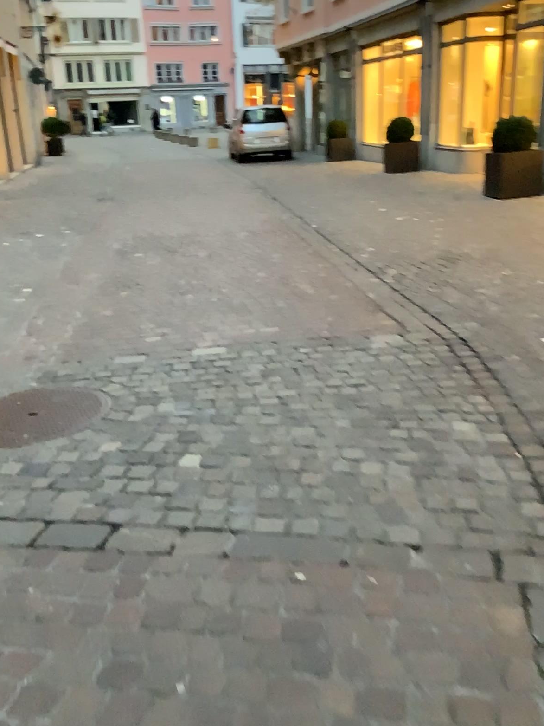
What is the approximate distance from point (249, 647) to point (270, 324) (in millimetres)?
2874

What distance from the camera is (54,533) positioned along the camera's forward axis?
2.41 m

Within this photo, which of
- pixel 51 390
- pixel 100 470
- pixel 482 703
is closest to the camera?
pixel 482 703

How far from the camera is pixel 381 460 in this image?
9.17 feet

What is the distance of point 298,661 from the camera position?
1.76 metres

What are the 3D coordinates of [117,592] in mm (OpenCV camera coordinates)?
(-434, 643, 2067)

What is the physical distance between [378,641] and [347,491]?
2.60 ft

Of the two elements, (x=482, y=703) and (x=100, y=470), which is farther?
(x=100, y=470)

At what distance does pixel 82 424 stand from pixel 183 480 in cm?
77

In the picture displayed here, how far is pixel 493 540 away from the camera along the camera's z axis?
89.1 inches

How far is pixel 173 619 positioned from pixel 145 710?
1.04ft

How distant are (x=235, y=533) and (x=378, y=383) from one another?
1.43 m

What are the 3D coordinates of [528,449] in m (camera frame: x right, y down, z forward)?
(0.99, 0.34, 2.86)

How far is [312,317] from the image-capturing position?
15.2 feet

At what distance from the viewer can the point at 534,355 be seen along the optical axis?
386 centimetres

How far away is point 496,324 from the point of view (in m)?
4.38

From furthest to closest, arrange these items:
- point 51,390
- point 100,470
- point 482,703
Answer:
point 51,390
point 100,470
point 482,703

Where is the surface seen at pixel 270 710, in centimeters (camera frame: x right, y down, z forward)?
(0, 77, 162)

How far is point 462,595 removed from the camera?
200 centimetres

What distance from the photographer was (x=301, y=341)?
13.9 ft

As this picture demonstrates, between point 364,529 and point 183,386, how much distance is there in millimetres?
1549

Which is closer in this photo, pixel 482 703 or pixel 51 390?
pixel 482 703
